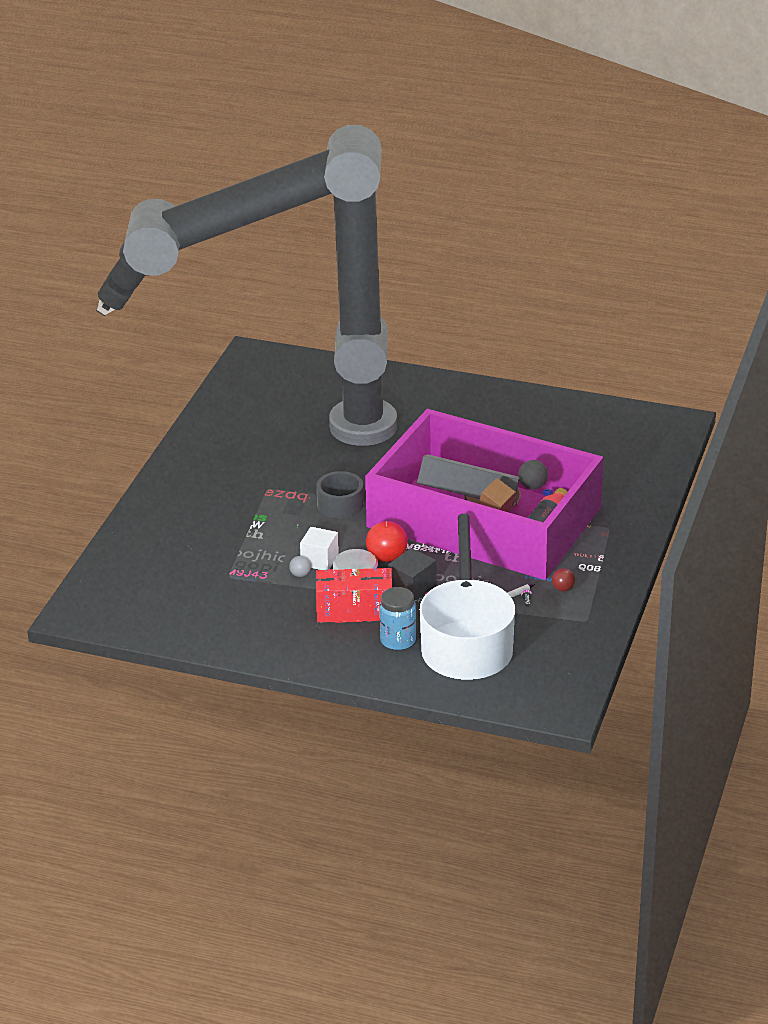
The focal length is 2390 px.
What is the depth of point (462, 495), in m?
4.694
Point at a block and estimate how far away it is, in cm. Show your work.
Position in the image: (319, 547)
Endpoints: (314, 568), (322, 529)
Size in the image = √((322 − 314)² + (568 − 529)²) = 40 px
Real size ≈ 7.6 cm
Distance = focal length × real size / size in the image = 2390 × 7.6 / 40 = 454.1 cm
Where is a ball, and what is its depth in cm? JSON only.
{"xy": [563, 580], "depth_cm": 441.7}
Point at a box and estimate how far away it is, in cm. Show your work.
Position in the image: (414, 572)
Endpoints: (396, 586), (433, 559)
Size in the image = √((433 − 396)² + (586 − 559)²) = 46 px
Real size ≈ 8.5 cm
Distance = focal length × real size / size in the image = 2390 × 8.5 / 46 = 441.6 cm
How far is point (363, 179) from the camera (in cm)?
449.9
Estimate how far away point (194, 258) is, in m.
7.012
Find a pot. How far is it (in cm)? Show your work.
Position in the image: (467, 621)
Endpoints: (424, 596), (509, 596)
Size in the image = 509 − 424 = 85 px
Real size ≈ 15.3 cm
Distance = focal length × real size / size in the image = 2390 × 15.3 / 85 = 430.2 cm
